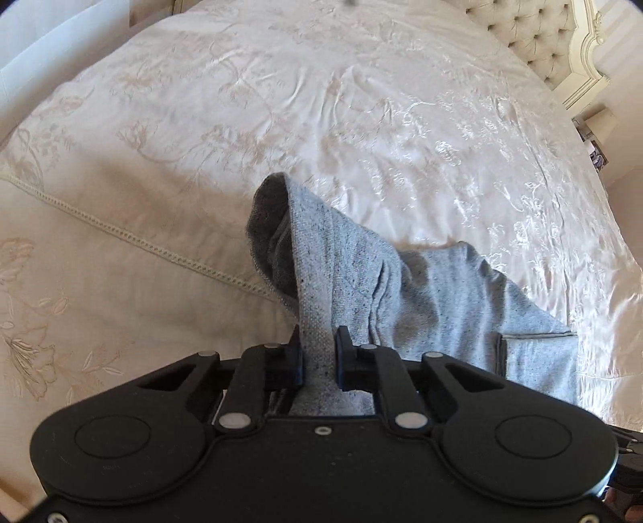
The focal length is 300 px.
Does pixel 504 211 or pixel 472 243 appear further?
pixel 504 211

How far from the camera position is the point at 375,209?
313 mm

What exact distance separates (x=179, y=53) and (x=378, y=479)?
1.505 ft

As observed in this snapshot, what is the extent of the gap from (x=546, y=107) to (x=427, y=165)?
50.50 inches

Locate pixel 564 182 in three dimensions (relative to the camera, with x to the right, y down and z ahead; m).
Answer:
(0.796, -0.271, 0.737)

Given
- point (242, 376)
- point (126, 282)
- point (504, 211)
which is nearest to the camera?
point (242, 376)

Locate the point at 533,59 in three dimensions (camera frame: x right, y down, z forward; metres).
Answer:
(1.240, -1.216, 1.138)

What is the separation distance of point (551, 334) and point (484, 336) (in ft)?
0.543

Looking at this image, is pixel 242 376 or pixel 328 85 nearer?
pixel 242 376

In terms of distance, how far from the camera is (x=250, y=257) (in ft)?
0.774

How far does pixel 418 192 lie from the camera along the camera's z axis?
0.357m

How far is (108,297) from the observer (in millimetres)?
177

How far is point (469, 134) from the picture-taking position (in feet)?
1.684

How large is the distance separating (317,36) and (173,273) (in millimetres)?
512

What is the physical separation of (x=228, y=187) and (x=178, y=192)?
4.5cm

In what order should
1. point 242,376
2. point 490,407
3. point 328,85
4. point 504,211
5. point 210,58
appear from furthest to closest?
point 504,211 → point 328,85 → point 210,58 → point 242,376 → point 490,407

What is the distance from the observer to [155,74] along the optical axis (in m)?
0.266

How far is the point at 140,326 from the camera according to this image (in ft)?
0.594

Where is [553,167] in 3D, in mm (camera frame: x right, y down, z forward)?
(754, -318, 742)

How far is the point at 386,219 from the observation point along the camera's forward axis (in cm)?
31.5

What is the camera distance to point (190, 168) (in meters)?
0.242

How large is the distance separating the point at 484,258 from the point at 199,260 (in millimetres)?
357

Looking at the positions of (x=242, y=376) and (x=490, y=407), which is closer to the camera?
(x=490, y=407)
